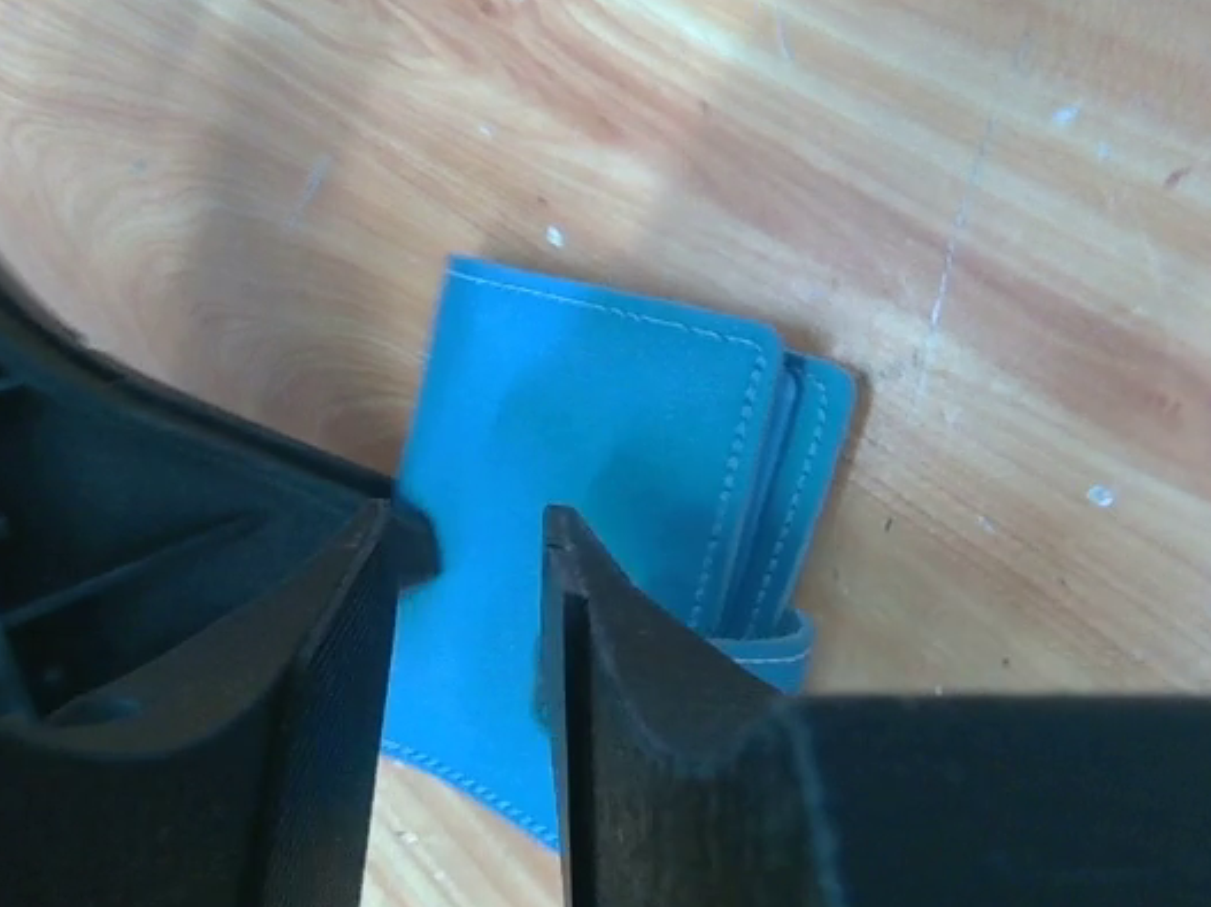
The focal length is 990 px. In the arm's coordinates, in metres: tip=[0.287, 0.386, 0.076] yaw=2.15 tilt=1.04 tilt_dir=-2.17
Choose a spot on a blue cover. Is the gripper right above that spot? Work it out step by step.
Blue cover: at (616, 405)
Where the gripper would land: (617, 515)
Offset right in the picture ≈ 0.007 m
Offset up in the picture ≈ 0.020 m
Picture right, in the arm's axes = (cos(yaw), sin(yaw)) = (cos(2.15), sin(2.15)) = (-0.547, 0.837)
Picture up, in the arm's axes = (-sin(yaw), cos(yaw)) = (-0.837, -0.547)
Move = offset right * picture right + offset up * picture up = 0.007 * (-0.547, 0.837) + 0.020 * (-0.837, -0.547) = (-0.021, -0.005) m
Goal = tip + move = (0.287, 0.386) + (-0.021, -0.005) = (0.266, 0.381) m
Length of the move = sqrt((-0.021)^2 + (-0.005)^2) = 0.022 m
Lined up (within 0.02 m)? 0.022 >= 0.02, so no
